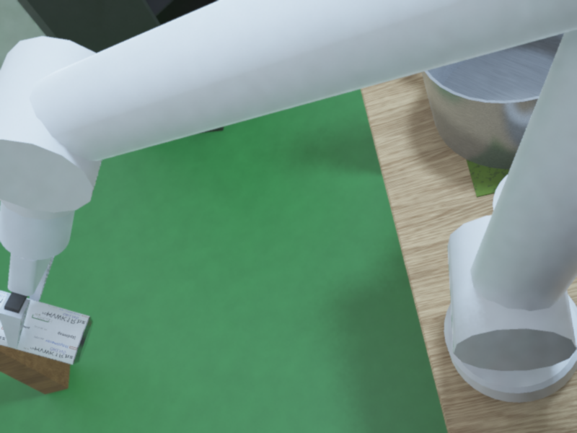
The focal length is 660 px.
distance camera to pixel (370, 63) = 32 cm.
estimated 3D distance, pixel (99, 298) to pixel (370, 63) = 170 cm.
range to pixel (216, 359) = 167 cm.
